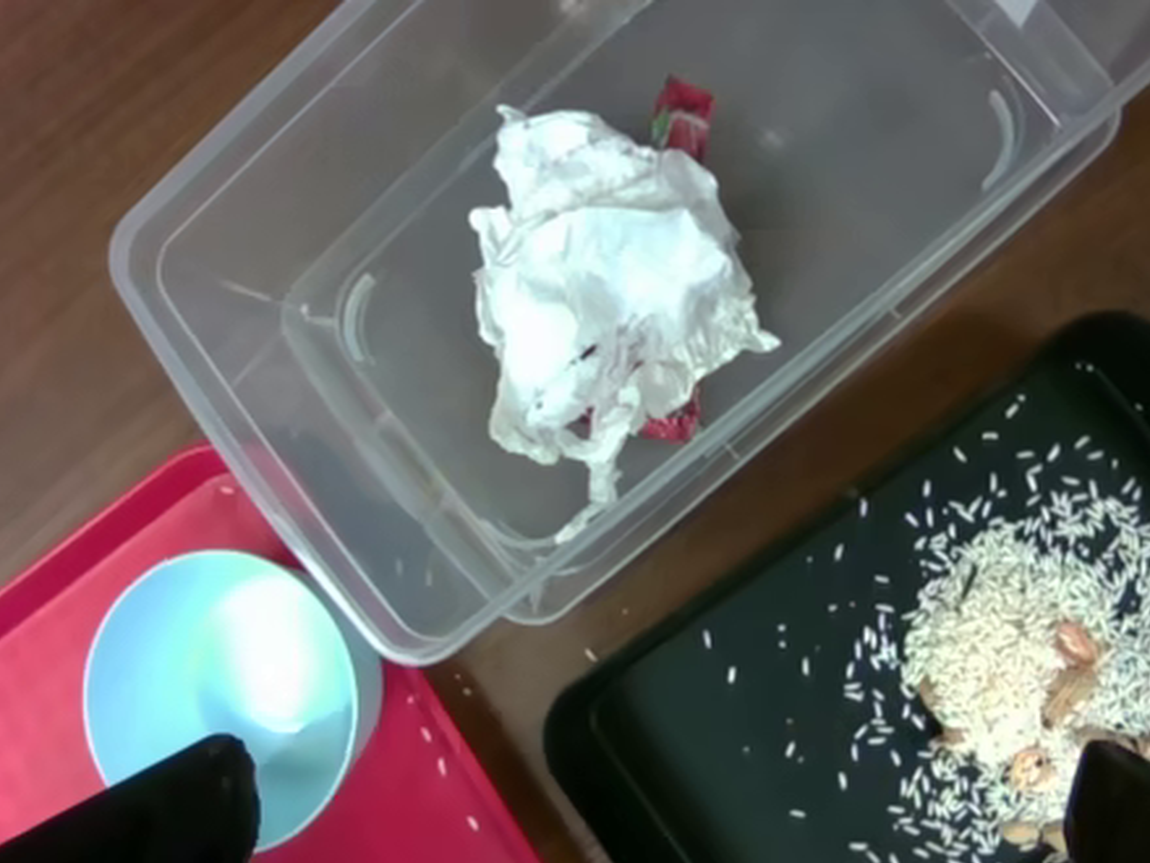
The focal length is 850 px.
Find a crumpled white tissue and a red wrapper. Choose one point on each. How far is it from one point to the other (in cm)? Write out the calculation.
Crumpled white tissue: at (605, 288), depth ≈ 31.3 cm
Red wrapper: at (683, 111), depth ≈ 32.1 cm
Difference in the image plane ≈ 7.5 cm
Depth difference = 32.1 − 31.3 = 0.8 cm
Distance = √(difference in the image plane² + depth difference²) = √(7.5² + 0.8²) = 7.5 cm
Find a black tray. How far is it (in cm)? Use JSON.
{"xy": [696, 759], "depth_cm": 34.9}
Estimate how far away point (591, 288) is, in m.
0.31
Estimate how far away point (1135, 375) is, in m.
0.32
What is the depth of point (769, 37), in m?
0.35
